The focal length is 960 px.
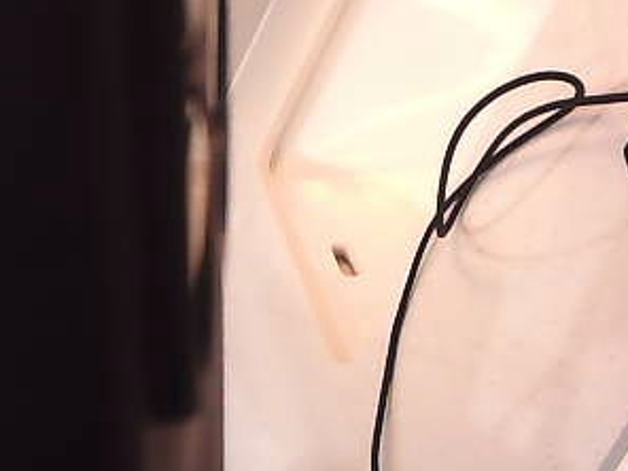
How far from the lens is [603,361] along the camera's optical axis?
0.33 m

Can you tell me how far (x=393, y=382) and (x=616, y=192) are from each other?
154 mm

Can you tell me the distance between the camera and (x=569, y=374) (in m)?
0.34

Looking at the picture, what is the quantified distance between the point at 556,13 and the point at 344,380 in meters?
0.21

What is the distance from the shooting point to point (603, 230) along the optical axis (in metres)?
0.36

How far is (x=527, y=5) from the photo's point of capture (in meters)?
0.53

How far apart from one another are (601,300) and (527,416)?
50mm

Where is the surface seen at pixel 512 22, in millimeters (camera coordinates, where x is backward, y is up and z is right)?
(-541, 119, 110)

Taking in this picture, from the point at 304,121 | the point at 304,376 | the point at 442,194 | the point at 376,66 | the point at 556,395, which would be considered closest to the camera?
the point at 556,395

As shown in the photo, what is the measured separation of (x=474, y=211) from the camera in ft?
1.49

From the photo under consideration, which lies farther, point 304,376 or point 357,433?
point 304,376

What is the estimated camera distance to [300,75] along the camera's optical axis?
899 millimetres

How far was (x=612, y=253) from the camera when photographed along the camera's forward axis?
1.136 feet

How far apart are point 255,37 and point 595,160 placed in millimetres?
821

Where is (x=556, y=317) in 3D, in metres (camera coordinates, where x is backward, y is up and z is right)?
(-0.362, -0.029, 0.088)

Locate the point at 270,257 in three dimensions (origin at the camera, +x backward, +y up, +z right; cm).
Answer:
(-74.0, -1.7, -3.3)

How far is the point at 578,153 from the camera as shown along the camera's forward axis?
0.39m

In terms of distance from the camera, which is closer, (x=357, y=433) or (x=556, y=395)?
(x=556, y=395)

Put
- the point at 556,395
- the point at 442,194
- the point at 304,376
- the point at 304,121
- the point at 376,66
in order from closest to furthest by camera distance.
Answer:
1. the point at 556,395
2. the point at 442,194
3. the point at 304,376
4. the point at 376,66
5. the point at 304,121

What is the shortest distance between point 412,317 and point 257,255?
31.8 centimetres

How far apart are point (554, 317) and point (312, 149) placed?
0.50 meters

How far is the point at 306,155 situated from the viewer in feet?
2.77
